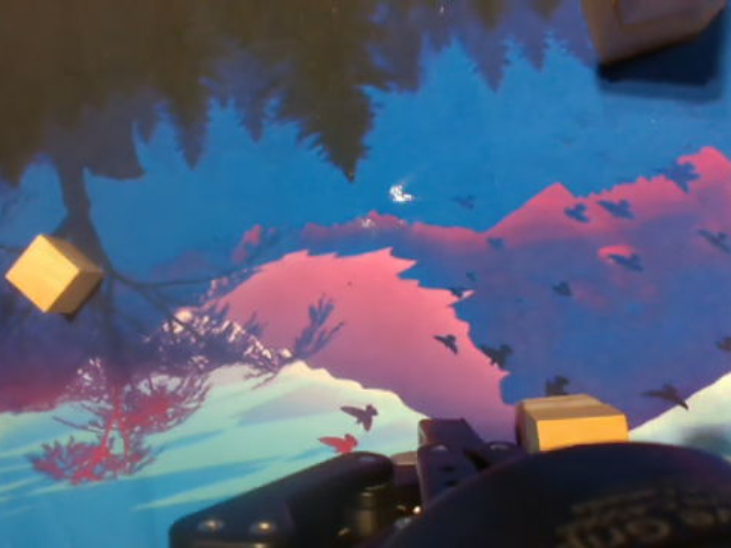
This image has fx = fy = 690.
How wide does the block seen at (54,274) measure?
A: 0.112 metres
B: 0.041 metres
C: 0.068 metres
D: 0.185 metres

B

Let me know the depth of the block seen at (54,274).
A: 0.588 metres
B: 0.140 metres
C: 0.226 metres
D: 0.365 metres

D

